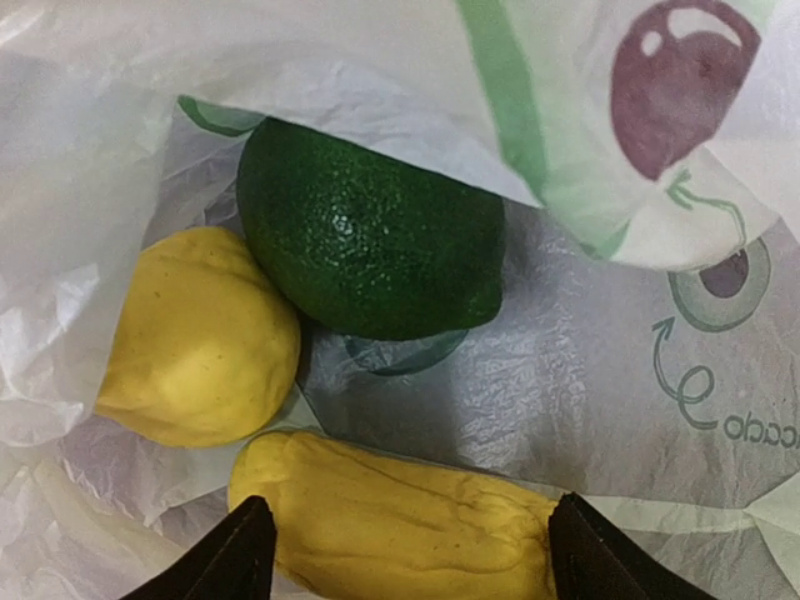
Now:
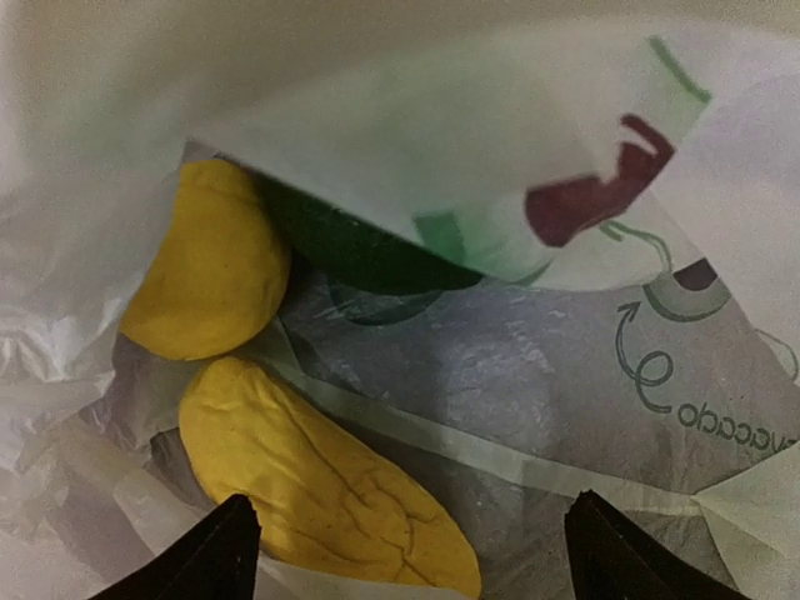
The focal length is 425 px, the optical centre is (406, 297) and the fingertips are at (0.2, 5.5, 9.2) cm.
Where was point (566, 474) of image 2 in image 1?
[616, 506]
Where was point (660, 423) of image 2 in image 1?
[707, 439]
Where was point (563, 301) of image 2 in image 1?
[597, 327]
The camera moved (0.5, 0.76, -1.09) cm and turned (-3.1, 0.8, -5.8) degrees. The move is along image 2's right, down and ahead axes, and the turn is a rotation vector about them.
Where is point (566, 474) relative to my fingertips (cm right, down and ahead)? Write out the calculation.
In image 1: (616, 506)
Lens distortion: too large to triangulate
Estimated depth ≈ 13.5 cm
Right of the camera ≈ 5.7 cm
Down from the camera ≈ 6.3 cm
Offset = (right, down, depth) − fingertips = (5.7, 6.3, 13.5) − (0.2, 5.5, 9.2) = (5.5, 0.8, 4.3) cm
Between the fingers? no
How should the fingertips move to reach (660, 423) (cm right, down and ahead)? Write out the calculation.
In image 1: (707, 439)
Lens distortion: too large to triangulate
Estimated depth ≈ 13.2 cm
Right of the camera ≈ 9.3 cm
Down from the camera ≈ 4.6 cm
Offset = (right, down, depth) − fingertips = (9.3, 4.6, 13.2) − (0.2, 5.5, 9.2) = (9.1, -0.9, 4.0) cm
Between the fingers? no
